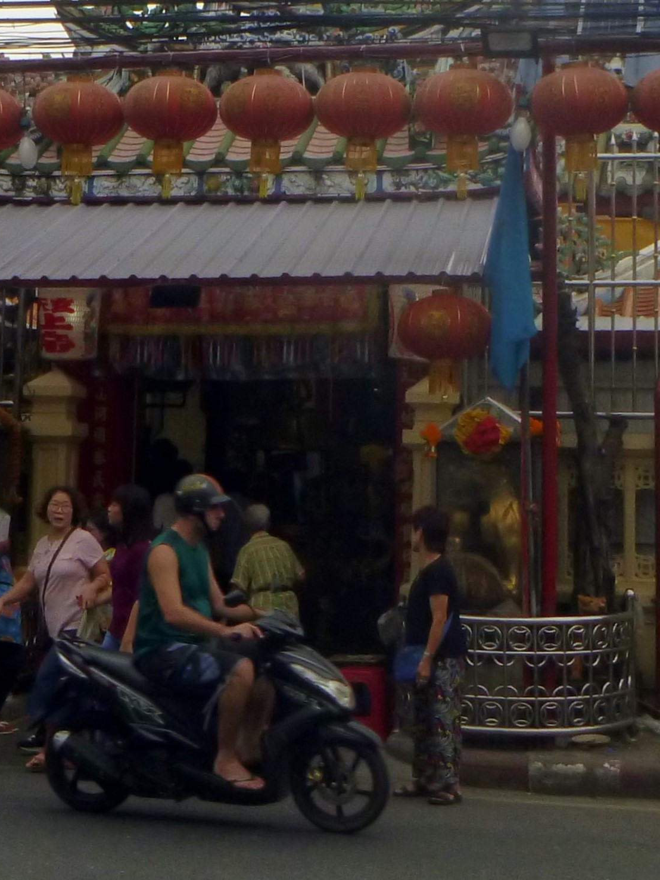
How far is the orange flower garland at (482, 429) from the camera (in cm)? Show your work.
Endpoints: (454, 432), (511, 432)
Physical size ≈ 34.1 cm
Apparent size = 511 − 454 = 57 px
Focal length ≈ 1430 px
Depth = focal length × physical size / apparent size = 1430 × 34.1 / 57 = 855.5 cm
